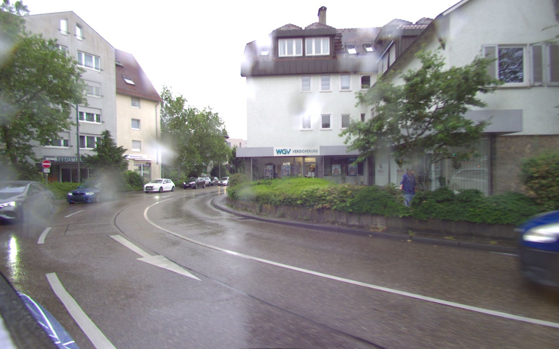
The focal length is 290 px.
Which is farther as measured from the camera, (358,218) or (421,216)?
(358,218)

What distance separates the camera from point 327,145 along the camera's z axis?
21.5 meters

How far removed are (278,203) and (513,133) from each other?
26.5 ft

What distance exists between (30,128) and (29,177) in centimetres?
492

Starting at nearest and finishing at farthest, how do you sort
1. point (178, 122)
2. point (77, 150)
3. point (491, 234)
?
point (491, 234) → point (77, 150) → point (178, 122)

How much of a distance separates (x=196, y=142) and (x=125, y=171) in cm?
2909

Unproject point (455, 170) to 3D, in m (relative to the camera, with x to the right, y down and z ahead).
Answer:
(7.17, -0.10, 11.56)

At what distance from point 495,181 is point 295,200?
703 cm

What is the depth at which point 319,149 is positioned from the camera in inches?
813

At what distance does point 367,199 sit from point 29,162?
29.6 metres

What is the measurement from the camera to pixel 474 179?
1084cm

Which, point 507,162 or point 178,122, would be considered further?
point 178,122

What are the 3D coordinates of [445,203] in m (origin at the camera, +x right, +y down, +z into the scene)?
(4.16, 0.72, 7.09)

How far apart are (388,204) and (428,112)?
2.49 metres

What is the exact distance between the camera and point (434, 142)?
7.40 meters

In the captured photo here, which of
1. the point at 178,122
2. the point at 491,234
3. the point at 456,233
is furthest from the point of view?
the point at 178,122

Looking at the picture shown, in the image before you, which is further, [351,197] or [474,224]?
[351,197]

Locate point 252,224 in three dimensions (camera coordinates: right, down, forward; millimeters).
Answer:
(-999, 2252, 13050)

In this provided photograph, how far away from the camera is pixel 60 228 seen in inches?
370

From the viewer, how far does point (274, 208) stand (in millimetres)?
11458

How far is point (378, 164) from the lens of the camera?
19.2 metres

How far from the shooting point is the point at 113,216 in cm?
1321

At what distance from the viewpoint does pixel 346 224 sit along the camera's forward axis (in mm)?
8703
